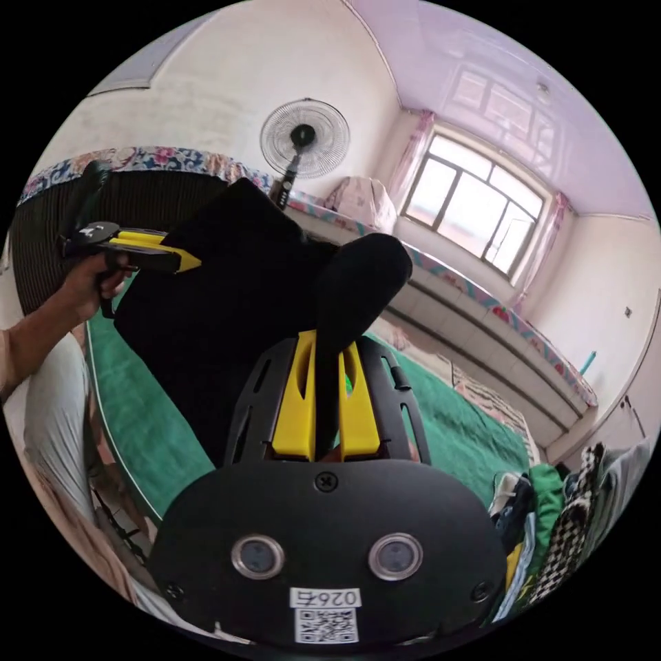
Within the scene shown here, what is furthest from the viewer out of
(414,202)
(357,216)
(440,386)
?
(414,202)

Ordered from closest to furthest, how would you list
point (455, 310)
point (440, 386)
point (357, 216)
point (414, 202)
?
point (440, 386) → point (455, 310) → point (357, 216) → point (414, 202)

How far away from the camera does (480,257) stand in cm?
301.6

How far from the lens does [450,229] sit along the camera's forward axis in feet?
10.098

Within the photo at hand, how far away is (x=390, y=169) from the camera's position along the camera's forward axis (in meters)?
2.774

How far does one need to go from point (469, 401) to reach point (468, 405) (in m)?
0.038

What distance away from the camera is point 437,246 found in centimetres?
317.0

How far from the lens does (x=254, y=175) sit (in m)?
1.188

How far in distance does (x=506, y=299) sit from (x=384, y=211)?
2.905m

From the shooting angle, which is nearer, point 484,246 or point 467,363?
point 467,363

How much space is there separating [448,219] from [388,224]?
4.719ft

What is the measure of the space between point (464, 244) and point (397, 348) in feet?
11.926

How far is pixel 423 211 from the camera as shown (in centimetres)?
315.2

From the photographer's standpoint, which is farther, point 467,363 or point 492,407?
point 467,363

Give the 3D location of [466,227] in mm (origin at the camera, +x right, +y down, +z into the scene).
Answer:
(2606, -2149, 2939)

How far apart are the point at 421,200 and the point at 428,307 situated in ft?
10.110

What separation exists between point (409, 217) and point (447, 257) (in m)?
1.068

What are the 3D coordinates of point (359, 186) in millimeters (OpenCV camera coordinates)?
(369, -2150, 2289)

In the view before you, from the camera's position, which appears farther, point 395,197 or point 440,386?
point 395,197

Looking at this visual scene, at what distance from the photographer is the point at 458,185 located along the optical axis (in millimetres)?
2661

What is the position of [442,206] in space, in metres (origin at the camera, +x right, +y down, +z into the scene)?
(2.139, -2.569, 2.969)

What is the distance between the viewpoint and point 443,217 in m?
3.041

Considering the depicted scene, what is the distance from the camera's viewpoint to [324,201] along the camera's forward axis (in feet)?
7.652
